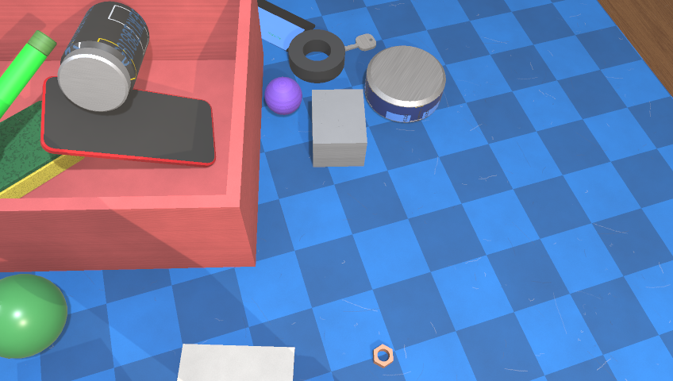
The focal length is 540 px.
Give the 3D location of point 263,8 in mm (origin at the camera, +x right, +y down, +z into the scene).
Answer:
(-90, -223, 659)

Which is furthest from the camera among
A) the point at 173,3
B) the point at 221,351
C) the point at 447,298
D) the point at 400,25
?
the point at 400,25

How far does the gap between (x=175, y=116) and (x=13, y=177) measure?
0.16 meters

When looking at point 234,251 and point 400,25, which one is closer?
point 234,251

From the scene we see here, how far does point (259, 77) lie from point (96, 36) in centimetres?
16.1

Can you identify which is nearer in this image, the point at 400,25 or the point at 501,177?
the point at 501,177

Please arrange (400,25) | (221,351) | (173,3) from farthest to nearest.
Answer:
(400,25) → (173,3) → (221,351)

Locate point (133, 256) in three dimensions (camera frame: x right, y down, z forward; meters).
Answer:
(-0.176, 0.057, 0.467)

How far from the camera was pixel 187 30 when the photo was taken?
1.879ft

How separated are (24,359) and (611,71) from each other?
670mm

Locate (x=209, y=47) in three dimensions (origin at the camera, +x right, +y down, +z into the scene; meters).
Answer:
(-0.140, -0.158, 0.595)

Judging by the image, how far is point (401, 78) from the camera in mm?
568

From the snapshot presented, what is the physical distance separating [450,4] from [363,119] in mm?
246

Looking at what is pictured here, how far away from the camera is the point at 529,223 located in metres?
0.53

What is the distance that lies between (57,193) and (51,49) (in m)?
0.14

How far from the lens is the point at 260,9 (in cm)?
65.8

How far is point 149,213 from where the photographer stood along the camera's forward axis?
397 mm

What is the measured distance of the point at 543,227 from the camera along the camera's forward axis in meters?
0.53

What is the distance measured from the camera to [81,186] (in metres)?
0.53

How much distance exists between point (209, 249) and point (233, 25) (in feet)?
0.82

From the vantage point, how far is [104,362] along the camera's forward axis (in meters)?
0.45

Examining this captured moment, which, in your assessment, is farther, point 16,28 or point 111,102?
point 16,28

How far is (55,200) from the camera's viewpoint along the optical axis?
1.281ft
